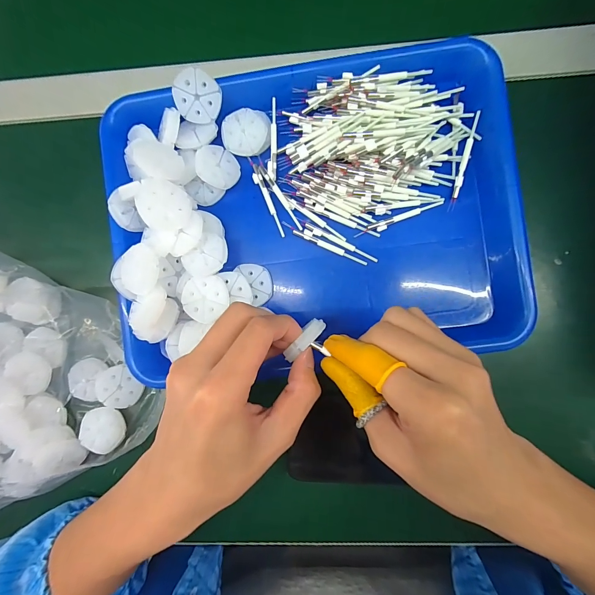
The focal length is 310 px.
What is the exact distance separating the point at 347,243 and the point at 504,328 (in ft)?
0.47

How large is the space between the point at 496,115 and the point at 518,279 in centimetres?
13.2

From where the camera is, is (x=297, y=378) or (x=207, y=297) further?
(x=207, y=297)

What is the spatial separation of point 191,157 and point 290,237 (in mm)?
106

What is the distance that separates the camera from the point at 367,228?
0.26 meters

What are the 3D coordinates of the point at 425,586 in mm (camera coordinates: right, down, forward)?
(111, 251, 266)

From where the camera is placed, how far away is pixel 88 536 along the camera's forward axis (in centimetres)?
22.0

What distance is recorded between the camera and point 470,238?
263 mm

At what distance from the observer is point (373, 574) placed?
0.920 feet

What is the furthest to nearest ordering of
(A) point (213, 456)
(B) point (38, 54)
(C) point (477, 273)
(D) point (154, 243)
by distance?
(B) point (38, 54) → (C) point (477, 273) → (D) point (154, 243) → (A) point (213, 456)

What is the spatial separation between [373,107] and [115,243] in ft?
0.79

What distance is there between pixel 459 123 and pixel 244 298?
0.760 feet

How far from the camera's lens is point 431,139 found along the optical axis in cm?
25.2

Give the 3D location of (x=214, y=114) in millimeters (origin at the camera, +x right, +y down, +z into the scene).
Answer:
(-70, -155, 259)

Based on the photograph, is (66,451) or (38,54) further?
(38,54)

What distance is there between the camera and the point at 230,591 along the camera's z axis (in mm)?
278

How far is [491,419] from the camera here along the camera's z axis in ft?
0.51

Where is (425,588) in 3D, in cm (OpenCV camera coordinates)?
(11.0, 25.0, 26.3)

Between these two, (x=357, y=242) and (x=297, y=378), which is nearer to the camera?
(x=297, y=378)

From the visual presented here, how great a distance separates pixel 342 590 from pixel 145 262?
32.0cm

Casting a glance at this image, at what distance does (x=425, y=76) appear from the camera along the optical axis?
255 mm

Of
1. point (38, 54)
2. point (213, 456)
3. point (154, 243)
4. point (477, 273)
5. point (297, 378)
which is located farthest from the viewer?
point (38, 54)

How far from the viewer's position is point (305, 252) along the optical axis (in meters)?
0.27
